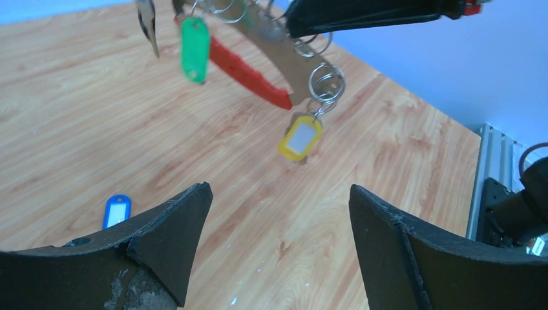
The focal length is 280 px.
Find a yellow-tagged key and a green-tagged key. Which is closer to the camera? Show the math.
Yellow-tagged key: pixel (299, 140), depth ≈ 21.5 cm
Green-tagged key: pixel (194, 32), depth ≈ 17.6 cm
Compare the depths: 17.6 < 21.5
Closer to the camera: green-tagged key
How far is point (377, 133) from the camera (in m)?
0.501
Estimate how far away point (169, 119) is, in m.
0.379
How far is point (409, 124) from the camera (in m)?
0.549
